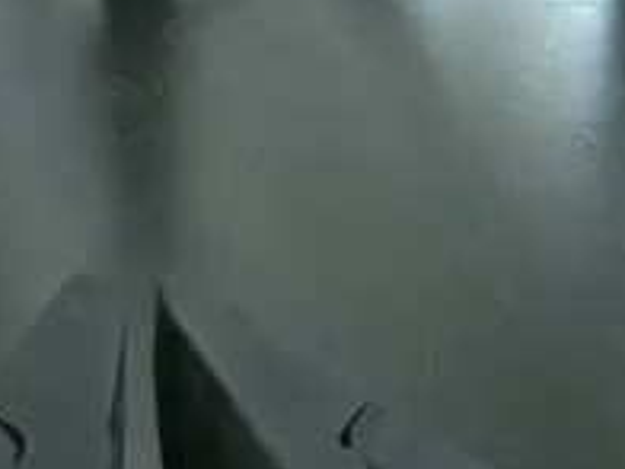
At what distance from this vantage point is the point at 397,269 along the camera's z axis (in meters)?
0.382

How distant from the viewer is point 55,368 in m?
0.079

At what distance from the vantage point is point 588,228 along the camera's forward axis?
0.408 m

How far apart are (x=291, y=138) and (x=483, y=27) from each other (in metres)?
0.154

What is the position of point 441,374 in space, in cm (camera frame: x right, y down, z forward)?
(3.6, 4.2, 33.6)

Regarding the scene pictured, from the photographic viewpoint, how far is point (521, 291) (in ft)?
1.229

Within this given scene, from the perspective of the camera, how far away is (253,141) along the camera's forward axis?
17.94 inches

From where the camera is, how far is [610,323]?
0.362 metres

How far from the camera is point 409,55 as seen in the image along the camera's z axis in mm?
534

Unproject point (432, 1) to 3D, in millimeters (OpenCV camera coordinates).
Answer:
(63, -128, 592)

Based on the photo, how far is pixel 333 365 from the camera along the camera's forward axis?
1.106 feet

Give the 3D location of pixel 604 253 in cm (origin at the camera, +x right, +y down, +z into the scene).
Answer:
(9.7, 0.5, 39.5)

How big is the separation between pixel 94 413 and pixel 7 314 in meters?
0.291

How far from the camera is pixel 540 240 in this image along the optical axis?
0.399 m

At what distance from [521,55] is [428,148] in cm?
10.7

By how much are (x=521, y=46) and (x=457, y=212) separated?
16.1cm

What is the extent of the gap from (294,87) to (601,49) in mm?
149

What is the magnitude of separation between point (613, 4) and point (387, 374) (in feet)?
1.085
